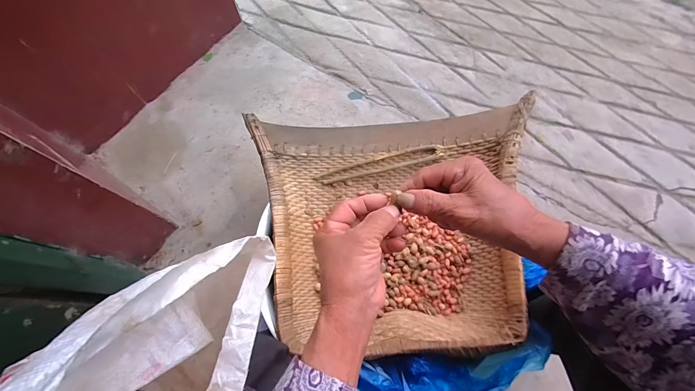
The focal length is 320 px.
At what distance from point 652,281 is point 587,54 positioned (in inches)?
45.99

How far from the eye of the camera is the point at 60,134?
75.0 cm

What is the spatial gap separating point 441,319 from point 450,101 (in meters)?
0.622

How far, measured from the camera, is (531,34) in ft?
3.699

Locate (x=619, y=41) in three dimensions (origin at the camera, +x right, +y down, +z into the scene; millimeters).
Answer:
(970, -549, 1135)

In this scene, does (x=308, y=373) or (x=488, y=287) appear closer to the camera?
(x=308, y=373)

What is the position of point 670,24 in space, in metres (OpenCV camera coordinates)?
(1.224, -0.650, 1.210)

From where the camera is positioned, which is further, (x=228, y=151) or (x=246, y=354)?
(x=228, y=151)

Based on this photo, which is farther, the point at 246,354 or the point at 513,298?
the point at 513,298

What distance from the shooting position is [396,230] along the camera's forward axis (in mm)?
311

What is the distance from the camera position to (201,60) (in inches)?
37.78

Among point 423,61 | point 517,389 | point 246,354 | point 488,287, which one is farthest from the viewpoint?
point 423,61

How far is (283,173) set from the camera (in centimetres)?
61.3

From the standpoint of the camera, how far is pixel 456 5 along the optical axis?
119.3cm

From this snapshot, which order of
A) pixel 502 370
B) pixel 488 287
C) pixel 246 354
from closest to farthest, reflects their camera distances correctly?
pixel 246 354 → pixel 502 370 → pixel 488 287

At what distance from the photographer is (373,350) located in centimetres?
49.3

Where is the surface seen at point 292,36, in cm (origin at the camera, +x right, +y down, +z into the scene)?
(-17.4, -50.8, 101.6)

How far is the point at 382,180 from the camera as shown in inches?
25.46

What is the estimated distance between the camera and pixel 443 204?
276 mm

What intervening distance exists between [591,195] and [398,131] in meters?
0.531

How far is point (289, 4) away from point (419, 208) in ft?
3.567

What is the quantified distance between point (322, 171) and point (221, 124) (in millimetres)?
391

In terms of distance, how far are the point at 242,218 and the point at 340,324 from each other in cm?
56.4
